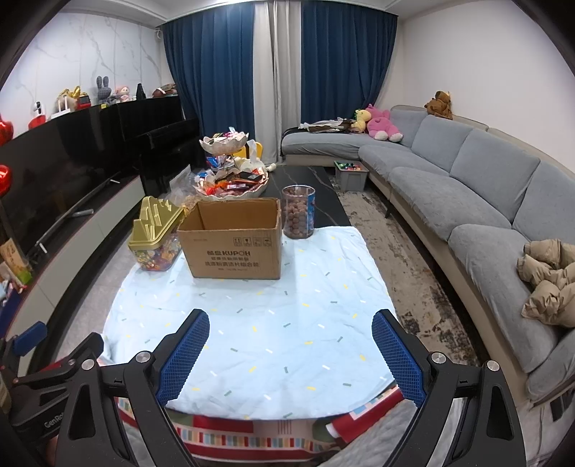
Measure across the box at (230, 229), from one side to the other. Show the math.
Physical size: about 21.0 cm
Opposite edges: (230, 200), (230, 279)
Apparent size = 279 - 200 = 79 px
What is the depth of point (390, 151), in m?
1.65
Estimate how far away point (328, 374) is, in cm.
35.0
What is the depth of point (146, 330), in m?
0.41
